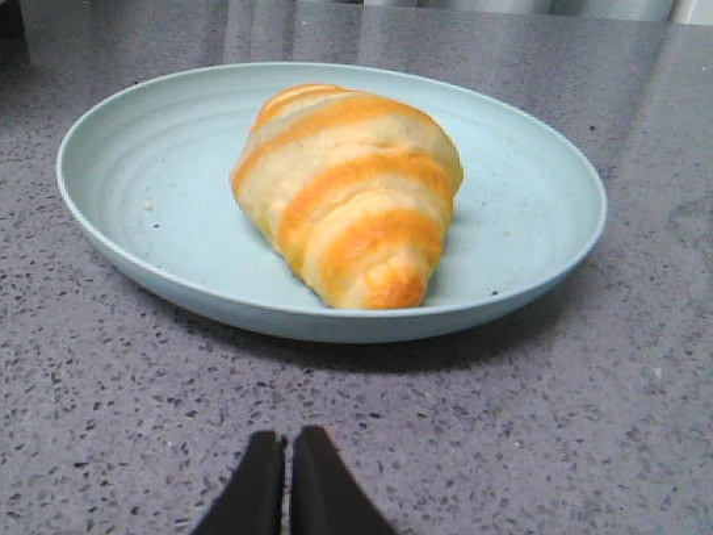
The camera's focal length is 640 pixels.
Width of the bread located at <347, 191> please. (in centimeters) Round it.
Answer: 8 cm
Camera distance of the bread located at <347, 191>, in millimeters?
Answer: 202 mm
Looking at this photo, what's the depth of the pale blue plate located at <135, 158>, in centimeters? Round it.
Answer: 27 cm
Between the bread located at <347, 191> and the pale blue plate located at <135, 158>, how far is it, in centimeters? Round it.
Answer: 11 cm
